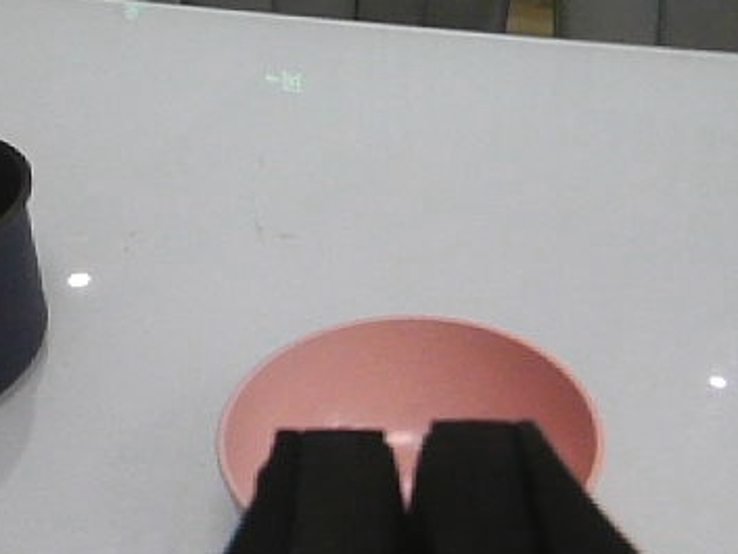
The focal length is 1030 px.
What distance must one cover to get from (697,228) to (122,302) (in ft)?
1.083

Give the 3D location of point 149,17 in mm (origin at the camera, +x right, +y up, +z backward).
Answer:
(-206, 243, -960)

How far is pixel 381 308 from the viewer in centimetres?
53.7

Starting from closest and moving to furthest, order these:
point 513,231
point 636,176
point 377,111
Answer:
point 513,231 < point 636,176 < point 377,111

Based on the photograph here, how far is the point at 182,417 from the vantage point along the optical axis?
0.464 m

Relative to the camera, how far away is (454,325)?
42.9 centimetres

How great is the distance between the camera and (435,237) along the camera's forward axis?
60.1cm

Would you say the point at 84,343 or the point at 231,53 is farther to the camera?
the point at 231,53

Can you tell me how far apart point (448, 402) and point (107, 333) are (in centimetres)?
18.7

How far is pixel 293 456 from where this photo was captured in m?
0.111

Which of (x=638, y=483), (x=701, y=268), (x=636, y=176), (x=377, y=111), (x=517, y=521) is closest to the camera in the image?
(x=517, y=521)

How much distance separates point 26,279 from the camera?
480 millimetres

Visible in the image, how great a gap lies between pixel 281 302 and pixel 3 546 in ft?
0.626

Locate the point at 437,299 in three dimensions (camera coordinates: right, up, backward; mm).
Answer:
(36, -12, -542)

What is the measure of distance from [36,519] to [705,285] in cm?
35.2

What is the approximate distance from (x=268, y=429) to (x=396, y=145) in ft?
1.158

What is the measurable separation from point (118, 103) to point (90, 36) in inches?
6.44

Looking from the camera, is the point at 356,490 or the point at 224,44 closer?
the point at 356,490

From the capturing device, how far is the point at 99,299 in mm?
546

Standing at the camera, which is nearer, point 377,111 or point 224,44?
point 377,111

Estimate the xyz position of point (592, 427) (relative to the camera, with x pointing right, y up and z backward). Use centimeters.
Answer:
(8.3, -5.5, -38.2)

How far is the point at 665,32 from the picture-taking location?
4.126ft

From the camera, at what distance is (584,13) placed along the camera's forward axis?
1209 mm
